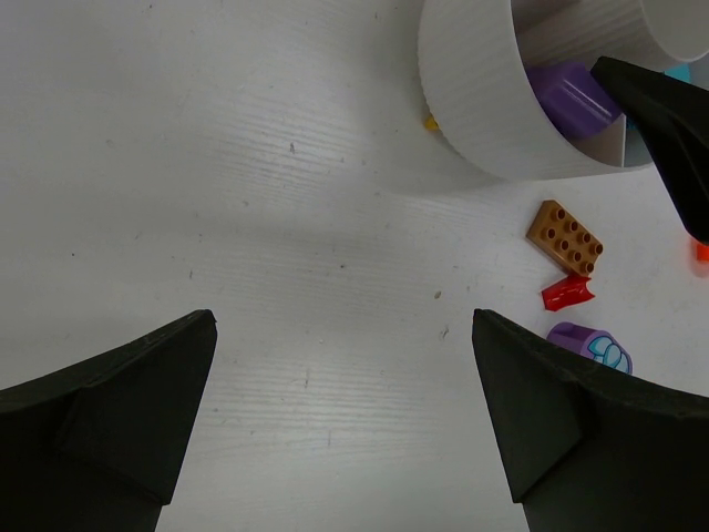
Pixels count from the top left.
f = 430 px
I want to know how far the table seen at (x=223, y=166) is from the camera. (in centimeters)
Close to 22.7 cm.
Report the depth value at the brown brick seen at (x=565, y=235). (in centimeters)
It's roughly 31.6 cm from the lens.
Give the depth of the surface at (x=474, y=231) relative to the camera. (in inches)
It's about 11.6 in away.
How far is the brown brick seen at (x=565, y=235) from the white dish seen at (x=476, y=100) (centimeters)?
Best guess: 15.2 cm.
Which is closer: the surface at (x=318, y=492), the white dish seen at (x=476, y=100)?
It's the white dish seen at (x=476, y=100).
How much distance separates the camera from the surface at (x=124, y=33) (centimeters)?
About 20.4 cm from the camera.
